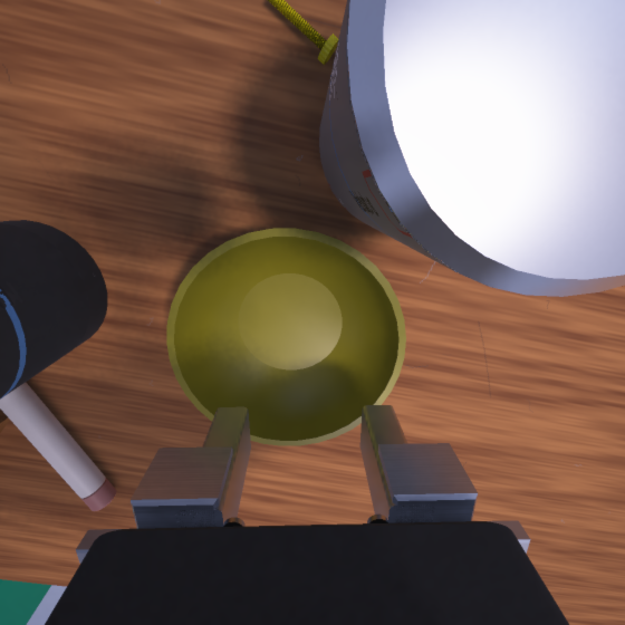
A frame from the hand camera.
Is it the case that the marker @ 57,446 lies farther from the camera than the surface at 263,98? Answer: yes
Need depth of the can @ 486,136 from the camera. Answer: Approximately 1.8 inches.
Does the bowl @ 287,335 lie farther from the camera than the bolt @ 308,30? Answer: yes
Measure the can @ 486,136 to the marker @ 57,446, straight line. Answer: The distance is about 9.0 inches.
